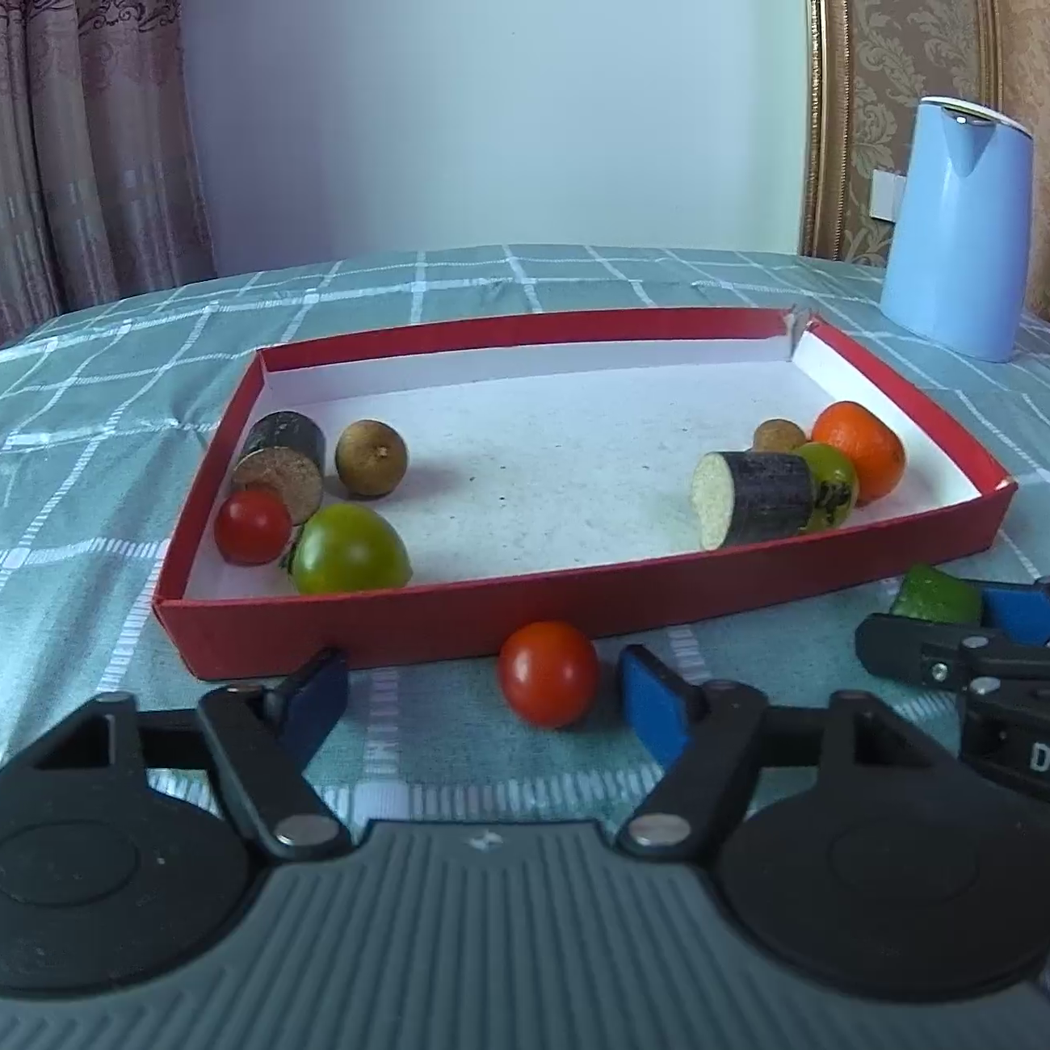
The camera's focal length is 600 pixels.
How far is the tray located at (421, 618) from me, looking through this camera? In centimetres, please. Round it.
Approximately 16 centimetres.
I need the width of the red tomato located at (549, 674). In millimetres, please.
Best guess: 26 millimetres.
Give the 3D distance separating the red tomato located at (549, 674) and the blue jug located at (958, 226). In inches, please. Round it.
Around 21 inches.
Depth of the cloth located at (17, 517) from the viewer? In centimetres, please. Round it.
It's roughly 23 centimetres from the lens.
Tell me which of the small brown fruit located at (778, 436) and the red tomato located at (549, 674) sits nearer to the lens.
Looks like the red tomato.
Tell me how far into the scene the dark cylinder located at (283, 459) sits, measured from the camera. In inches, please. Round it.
About 8 inches.
